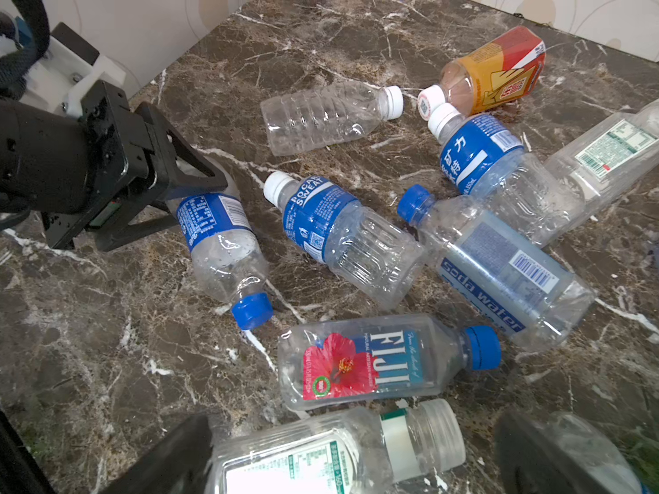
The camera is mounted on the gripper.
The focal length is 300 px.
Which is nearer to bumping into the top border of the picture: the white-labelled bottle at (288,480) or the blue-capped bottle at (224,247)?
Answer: The blue-capped bottle.
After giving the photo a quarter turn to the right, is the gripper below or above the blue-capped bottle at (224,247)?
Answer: Below.
